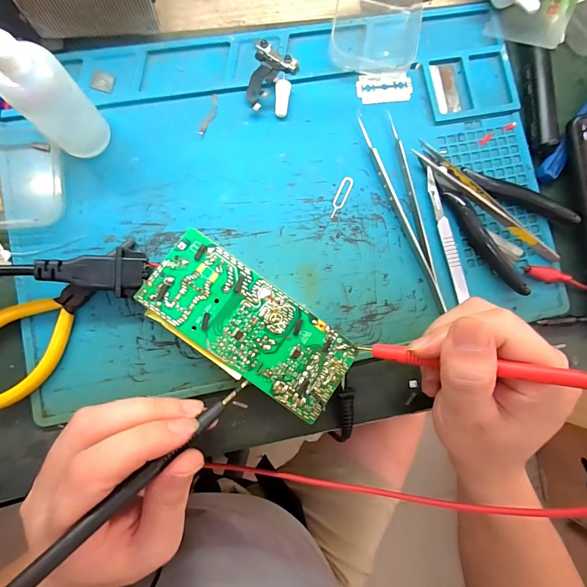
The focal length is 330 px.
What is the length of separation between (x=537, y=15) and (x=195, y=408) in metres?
0.368

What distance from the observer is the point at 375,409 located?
0.235 m

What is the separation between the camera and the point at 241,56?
0.241 meters

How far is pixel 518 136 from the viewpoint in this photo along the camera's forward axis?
10.07 inches

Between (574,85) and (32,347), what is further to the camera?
(574,85)

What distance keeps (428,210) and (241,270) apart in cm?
14.4

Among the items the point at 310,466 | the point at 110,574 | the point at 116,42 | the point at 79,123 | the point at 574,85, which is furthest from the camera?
the point at 310,466

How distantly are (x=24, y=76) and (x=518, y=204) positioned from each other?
32.1 cm

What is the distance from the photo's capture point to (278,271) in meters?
0.234

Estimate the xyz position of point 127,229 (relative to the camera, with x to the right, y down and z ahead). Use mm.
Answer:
(-114, -44, 228)

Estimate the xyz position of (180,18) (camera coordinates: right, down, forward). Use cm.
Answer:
(-8.4, -20.5, 24.8)

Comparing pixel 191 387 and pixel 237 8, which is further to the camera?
pixel 237 8

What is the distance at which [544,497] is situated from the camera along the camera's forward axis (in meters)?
0.981

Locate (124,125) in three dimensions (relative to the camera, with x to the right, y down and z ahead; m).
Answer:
(-0.119, -0.118, 0.233)

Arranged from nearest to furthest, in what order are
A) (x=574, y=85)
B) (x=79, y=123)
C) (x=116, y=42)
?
(x=79, y=123) → (x=116, y=42) → (x=574, y=85)

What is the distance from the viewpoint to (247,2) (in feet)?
0.834

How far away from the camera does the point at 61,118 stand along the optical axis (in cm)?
19.5

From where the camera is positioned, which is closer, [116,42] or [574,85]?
[116,42]

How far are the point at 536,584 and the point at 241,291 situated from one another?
30.0 centimetres

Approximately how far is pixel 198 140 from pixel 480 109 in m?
0.212

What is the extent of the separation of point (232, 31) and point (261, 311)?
0.212 metres

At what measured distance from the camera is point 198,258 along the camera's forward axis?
0.683ft

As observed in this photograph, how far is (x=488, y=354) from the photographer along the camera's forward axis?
154 millimetres
